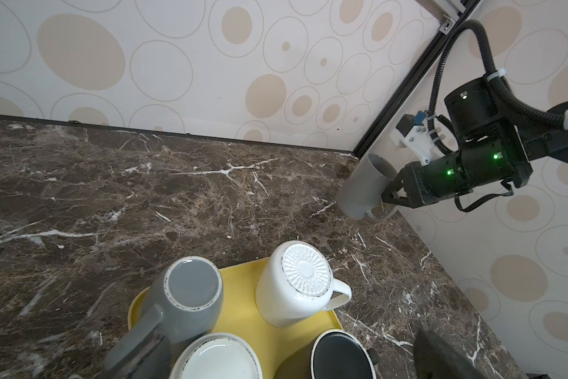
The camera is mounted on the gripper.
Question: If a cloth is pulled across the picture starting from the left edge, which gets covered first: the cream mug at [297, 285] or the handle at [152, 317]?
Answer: the handle

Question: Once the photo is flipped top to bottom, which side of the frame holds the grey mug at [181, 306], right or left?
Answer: left

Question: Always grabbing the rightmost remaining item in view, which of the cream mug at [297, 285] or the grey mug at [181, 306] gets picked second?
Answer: the grey mug

